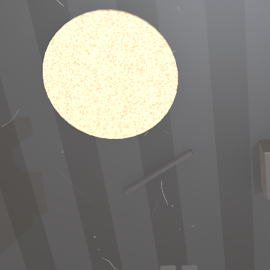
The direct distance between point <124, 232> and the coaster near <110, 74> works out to 14.2 centimetres.
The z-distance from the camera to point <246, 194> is 35.6 centimetres.
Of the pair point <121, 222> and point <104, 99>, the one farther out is point <121, 222>.
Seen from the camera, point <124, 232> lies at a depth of 38.2 centimetres.
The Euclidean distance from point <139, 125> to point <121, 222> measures 9.4 centimetres.
